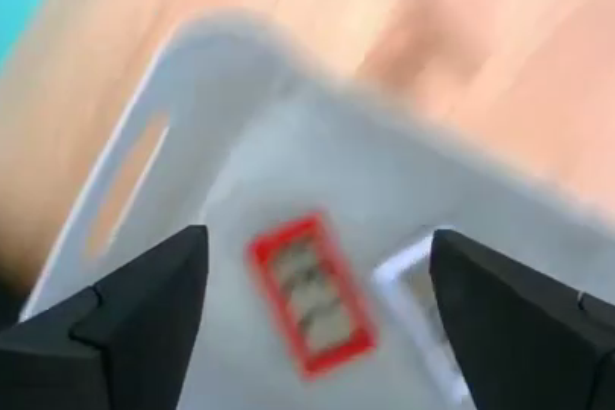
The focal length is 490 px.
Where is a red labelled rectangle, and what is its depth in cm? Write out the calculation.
Pixel: (304, 293)
Opposite edges: (278, 226), (346, 362)
Apparent size = √((346 - 278)² + (362 - 226)²) = 152 px
True size ≈ 6.6 cm
Distance = focal length × true size / apparent size = 490 × 6.6 / 152 = 21.3 cm
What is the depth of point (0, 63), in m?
0.245
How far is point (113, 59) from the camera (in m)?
0.237
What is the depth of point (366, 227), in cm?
21.9
